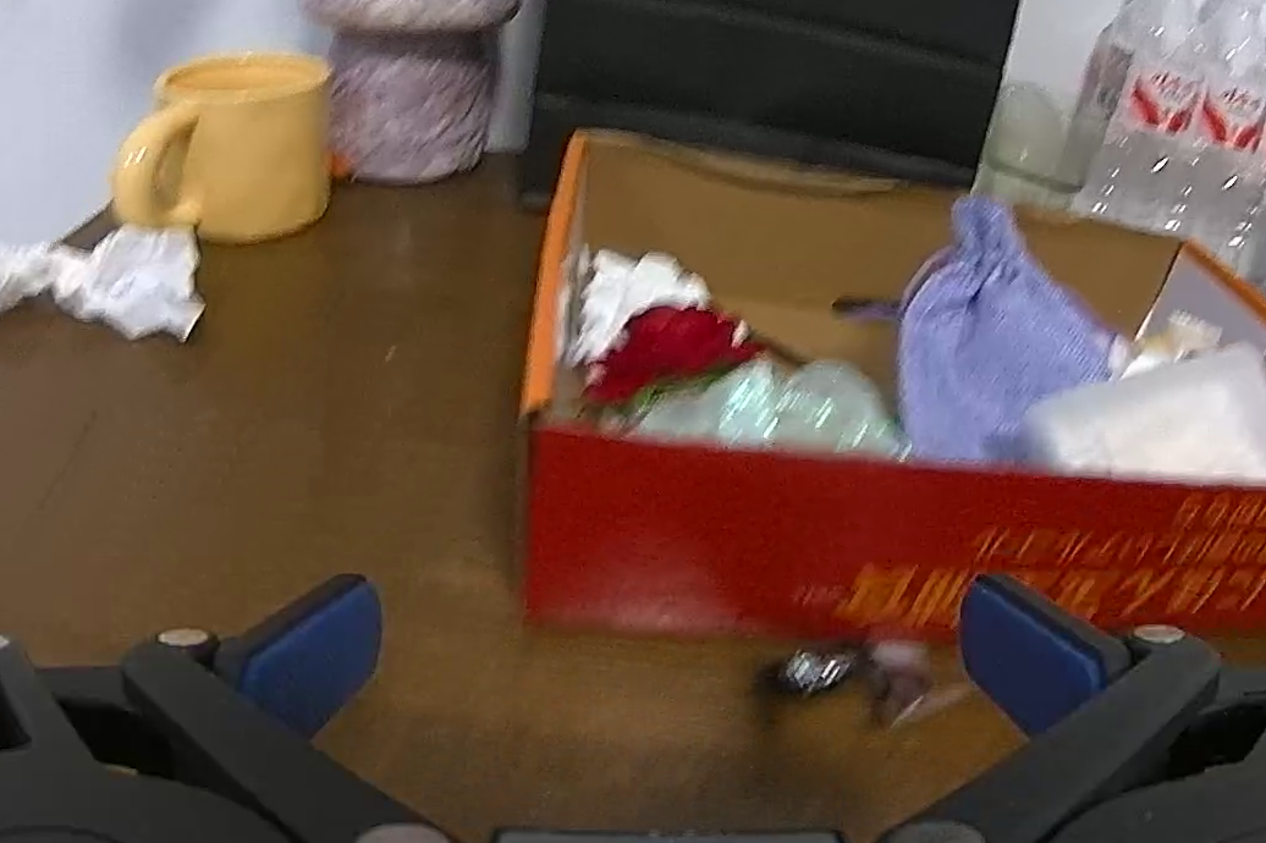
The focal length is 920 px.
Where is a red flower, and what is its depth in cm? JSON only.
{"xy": [666, 340], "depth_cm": 30.7}
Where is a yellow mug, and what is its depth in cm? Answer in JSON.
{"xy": [238, 131], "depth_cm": 39.6}
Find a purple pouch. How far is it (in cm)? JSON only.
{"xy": [992, 335], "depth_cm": 33.2}
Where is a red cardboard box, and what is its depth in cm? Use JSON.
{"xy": [693, 539], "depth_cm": 22.6}
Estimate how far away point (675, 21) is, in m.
0.469
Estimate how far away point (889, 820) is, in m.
0.202
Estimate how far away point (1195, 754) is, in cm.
7.8
